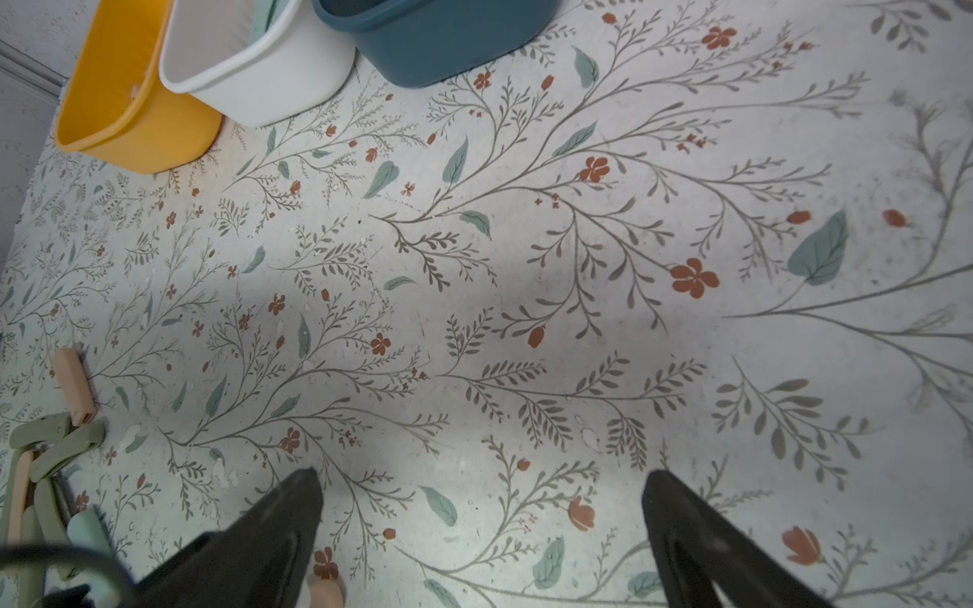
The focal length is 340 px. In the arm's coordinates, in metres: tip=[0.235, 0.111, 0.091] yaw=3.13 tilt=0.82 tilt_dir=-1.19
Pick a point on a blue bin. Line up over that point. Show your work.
Blue bin: pixel (423, 41)
Going straight down, the gripper lands at: (550, 453)
Offset right in the image ≈ -0.060 m
Offset up in the image ≈ 0.225 m
Image right, in the arm's axes = (cos(yaw), sin(yaw)) = (cos(3.13), sin(3.13)) = (-1.000, 0.012)
Image up, in the arm's axes = (-sin(yaw), cos(yaw)) = (-0.012, -1.000)
Move = offset right * image right + offset up * image up = -0.060 * (-1.000, 0.012) + 0.225 * (-0.012, -1.000) = (0.057, -0.226) m
Target = tip + move = (0.235, 0.111) + (0.057, -0.226) = (0.292, -0.115) m
Length of the move = sqrt(0.057^2 + (-0.226)^2) = 0.233 m
Lined up before the move (within 0.02 m)? 0.233 >= 0.02, so no
